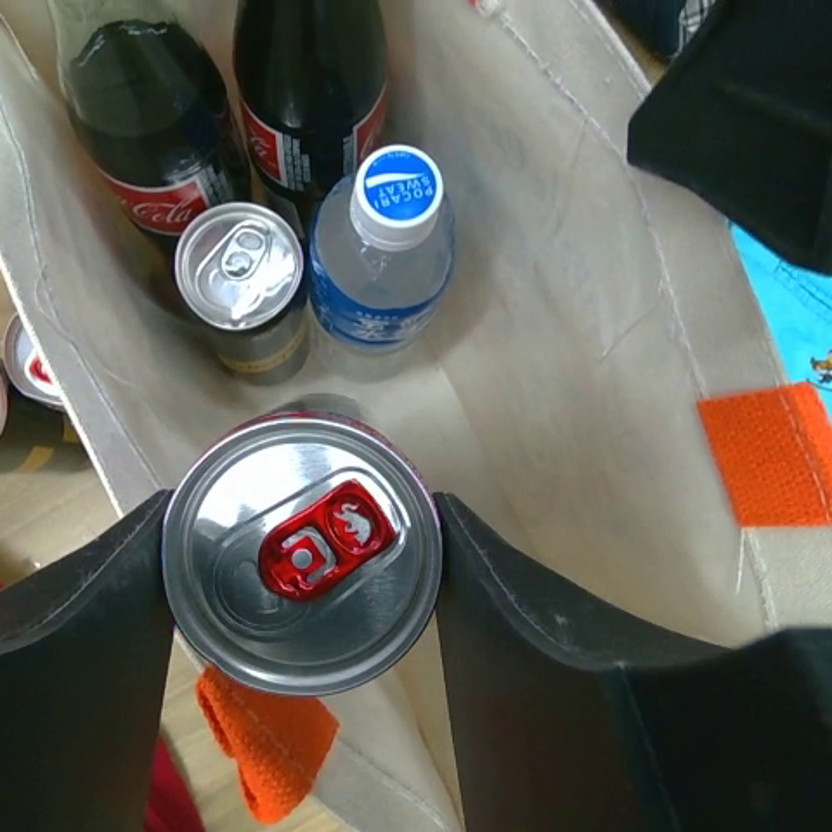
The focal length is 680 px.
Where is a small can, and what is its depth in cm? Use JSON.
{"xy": [238, 255], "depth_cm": 28.5}
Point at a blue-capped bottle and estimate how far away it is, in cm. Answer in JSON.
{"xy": [385, 229], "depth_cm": 22.7}
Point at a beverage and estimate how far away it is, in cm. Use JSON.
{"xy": [307, 56], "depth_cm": 23.4}
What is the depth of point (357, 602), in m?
0.121
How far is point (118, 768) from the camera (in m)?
0.099
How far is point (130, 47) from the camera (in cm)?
21.5
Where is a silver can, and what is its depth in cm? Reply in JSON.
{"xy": [26, 371], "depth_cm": 29.4}
